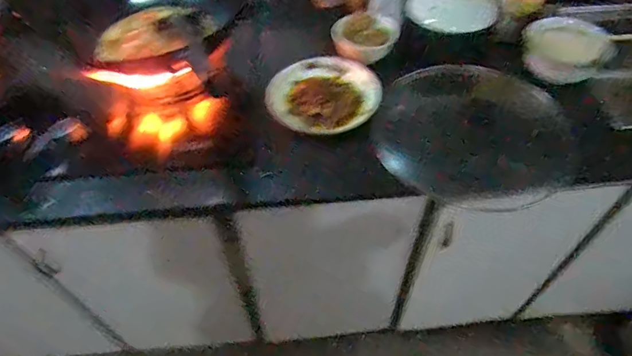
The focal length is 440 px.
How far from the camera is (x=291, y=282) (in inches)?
39.92

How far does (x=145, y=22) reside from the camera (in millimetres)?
787

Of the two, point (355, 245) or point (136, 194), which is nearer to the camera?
point (136, 194)

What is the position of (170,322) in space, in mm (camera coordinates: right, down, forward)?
(-339, 335, 1019)

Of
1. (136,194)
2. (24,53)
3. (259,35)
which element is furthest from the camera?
(259,35)

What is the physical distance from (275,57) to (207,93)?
213 millimetres

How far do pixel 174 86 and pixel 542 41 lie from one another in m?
0.693

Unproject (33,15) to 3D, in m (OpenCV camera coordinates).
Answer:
(-0.492, -0.283, 0.765)

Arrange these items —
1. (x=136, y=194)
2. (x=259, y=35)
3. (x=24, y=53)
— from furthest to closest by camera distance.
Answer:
1. (x=259, y=35)
2. (x=136, y=194)
3. (x=24, y=53)

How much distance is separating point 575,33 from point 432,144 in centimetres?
33.5

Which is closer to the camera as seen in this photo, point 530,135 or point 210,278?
point 530,135

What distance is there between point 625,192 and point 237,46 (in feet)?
2.662

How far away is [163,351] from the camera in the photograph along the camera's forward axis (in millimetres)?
1031

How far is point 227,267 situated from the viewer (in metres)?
1.029

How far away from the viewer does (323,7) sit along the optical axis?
3.181 feet

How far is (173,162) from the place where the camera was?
34.77 inches

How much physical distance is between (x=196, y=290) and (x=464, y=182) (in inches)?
25.53

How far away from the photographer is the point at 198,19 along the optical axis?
818 mm

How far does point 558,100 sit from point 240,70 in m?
0.648

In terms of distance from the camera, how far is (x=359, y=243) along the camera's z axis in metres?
0.975

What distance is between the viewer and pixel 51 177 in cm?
76.9

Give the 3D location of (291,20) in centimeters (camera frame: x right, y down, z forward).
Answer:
(-5.5, -35.2, 98.4)

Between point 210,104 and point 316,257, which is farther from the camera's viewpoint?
point 316,257
